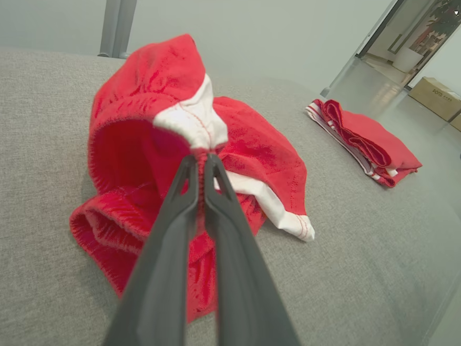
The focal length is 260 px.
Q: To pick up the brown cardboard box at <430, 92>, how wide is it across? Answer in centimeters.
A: 28.2
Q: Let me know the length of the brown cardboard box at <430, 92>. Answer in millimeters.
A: 545
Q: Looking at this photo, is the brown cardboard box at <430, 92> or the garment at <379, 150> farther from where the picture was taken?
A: brown cardboard box
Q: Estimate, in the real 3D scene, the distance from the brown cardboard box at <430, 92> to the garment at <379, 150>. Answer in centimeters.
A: 359.6
